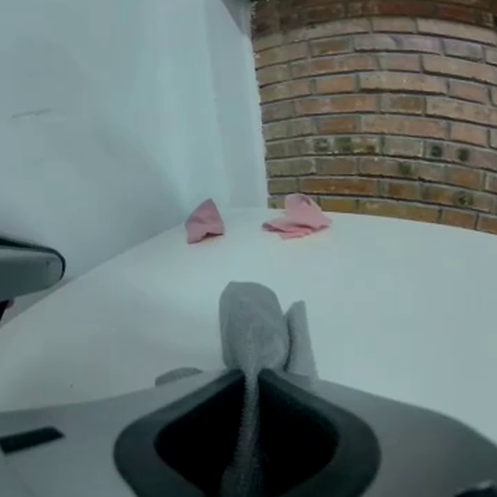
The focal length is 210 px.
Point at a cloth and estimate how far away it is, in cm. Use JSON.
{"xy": [205, 223], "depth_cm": 37.5}
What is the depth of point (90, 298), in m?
0.233
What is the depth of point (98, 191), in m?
0.371
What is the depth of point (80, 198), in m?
0.340
